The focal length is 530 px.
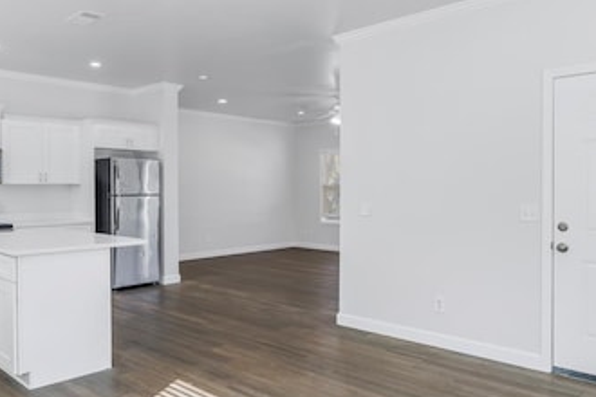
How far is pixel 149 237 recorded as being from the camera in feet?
23.3

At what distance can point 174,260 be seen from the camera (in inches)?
291

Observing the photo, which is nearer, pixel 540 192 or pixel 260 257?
pixel 540 192

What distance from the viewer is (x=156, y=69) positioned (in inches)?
254

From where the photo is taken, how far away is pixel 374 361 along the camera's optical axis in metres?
4.02

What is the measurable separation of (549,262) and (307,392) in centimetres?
194

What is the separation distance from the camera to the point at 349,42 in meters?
4.99

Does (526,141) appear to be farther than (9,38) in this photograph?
No

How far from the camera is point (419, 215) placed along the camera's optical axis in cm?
449

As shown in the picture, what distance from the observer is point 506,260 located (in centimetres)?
402

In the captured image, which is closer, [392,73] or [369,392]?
[369,392]

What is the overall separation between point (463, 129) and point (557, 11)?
99cm

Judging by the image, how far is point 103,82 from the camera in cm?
725

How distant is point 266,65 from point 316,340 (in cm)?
330

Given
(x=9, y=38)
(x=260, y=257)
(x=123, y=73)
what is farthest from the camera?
(x=260, y=257)

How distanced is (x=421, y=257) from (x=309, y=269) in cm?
423

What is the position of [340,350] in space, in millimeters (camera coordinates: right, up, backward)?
(337, -1248, -4286)

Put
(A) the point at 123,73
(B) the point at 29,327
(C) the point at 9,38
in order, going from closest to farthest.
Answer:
(B) the point at 29,327
(C) the point at 9,38
(A) the point at 123,73

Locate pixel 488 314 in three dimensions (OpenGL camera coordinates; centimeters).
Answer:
(144, -90, -410)

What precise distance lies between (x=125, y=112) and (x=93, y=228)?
6.29 feet

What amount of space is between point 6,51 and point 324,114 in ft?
19.1

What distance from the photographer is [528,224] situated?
3938mm

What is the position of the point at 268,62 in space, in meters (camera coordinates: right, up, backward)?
(-0.35, 1.54, -6.10)
